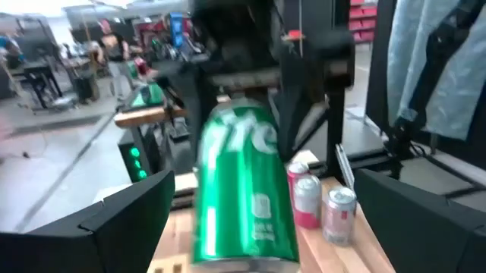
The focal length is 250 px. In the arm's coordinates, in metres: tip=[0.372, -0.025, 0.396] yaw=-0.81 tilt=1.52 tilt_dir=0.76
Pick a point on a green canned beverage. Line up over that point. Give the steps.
Green canned beverage: at (245, 240)
Spot straight below the gripper: (274, 250)
Offset right in the picture ≈ -0.015 m
Offset up in the picture ≈ 0.003 m
Picture right, in the arm's axes = (cos(yaw), sin(yaw)) = (cos(-0.81), sin(-0.81)) = (0.689, -0.724)
Picture up, in the arm's axes = (-sin(yaw), cos(yaw)) = (0.724, 0.689)
Move = offset right * picture right + offset up * picture up = -0.015 * (0.689, -0.724) + 0.003 * (0.724, 0.689) = (-0.008, 0.013) m
New position = tip + move = (0.372, -0.025) + (-0.008, 0.013) = (0.364, -0.012) m
Length of the move = sqrt((-0.008)^2 + 0.013^2) = 0.015 m
Lined up before moving (within 0.02 m)? 0.015 < 0.02, so yes
